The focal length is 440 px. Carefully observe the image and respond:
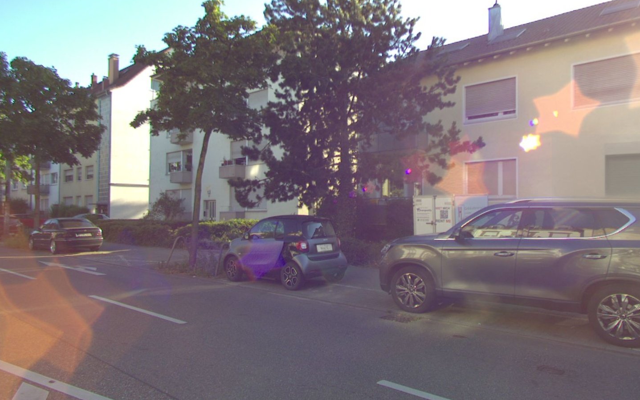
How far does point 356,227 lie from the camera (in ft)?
62.1

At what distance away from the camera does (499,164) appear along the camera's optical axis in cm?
1788

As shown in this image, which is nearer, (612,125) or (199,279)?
(199,279)

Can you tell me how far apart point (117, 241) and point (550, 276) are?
2144cm

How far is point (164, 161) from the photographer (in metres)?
34.0

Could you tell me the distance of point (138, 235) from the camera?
2178cm

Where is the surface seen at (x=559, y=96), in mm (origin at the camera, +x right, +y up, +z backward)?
(8750, 3663, -16464)

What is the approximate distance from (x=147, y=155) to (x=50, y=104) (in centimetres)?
2240

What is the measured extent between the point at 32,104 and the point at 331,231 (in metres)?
17.8

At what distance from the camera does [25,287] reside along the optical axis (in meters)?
9.04

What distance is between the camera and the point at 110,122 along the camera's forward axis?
3886cm

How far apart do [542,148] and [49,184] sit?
49.9 meters

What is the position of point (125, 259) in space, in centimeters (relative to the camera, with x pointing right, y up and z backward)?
(-704, -211, -1593)

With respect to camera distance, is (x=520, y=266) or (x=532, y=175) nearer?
(x=520, y=266)

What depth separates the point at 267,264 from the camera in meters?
9.65

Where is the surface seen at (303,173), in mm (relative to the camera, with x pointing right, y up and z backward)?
(-568, 844, -14724)

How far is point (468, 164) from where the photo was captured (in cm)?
1873

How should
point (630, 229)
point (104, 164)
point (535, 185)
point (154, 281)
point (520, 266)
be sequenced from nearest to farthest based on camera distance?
point (630, 229), point (520, 266), point (154, 281), point (535, 185), point (104, 164)

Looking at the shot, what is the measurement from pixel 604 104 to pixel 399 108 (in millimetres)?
7361

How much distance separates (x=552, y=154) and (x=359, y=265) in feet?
29.2

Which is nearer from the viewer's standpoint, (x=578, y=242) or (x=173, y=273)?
(x=578, y=242)

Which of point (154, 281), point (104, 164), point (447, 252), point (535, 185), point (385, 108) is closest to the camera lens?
point (447, 252)

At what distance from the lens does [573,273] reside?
5.81 metres
